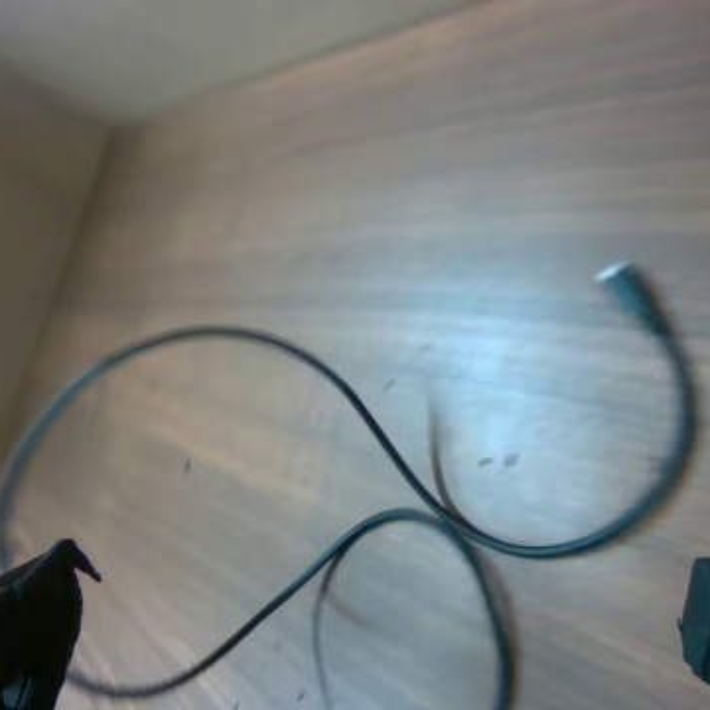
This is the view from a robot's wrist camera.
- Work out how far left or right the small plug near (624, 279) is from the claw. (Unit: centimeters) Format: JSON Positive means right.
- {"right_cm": 11.8}
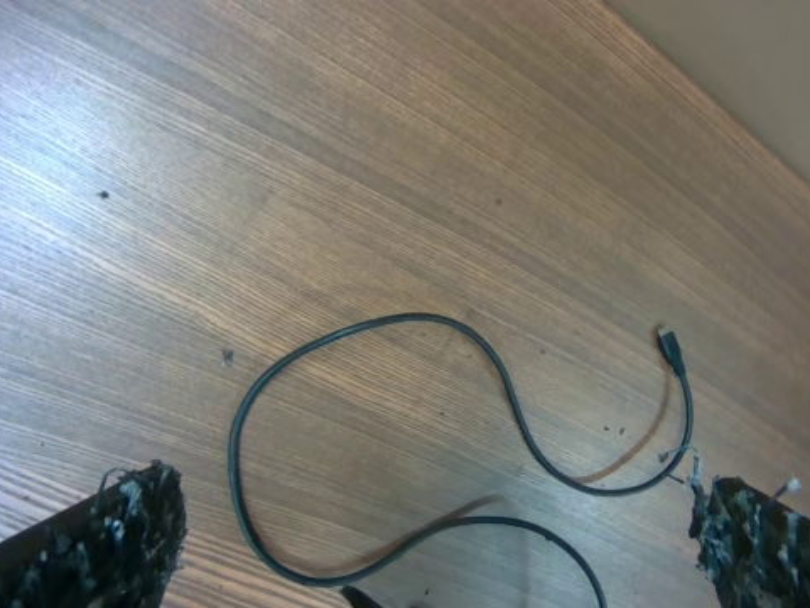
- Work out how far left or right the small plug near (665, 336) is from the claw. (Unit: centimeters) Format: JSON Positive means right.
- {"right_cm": 18.9}
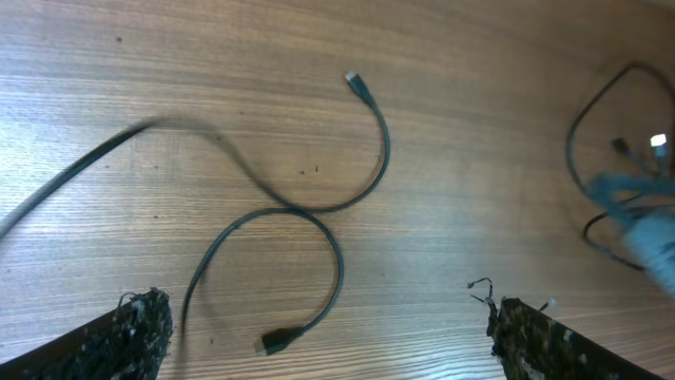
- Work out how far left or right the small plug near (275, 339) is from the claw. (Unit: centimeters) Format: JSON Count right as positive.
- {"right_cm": -6.6}
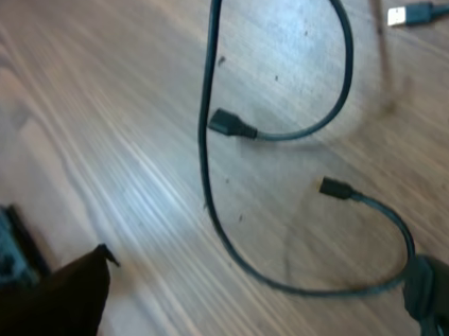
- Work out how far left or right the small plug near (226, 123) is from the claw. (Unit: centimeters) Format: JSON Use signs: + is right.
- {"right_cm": -3.5}
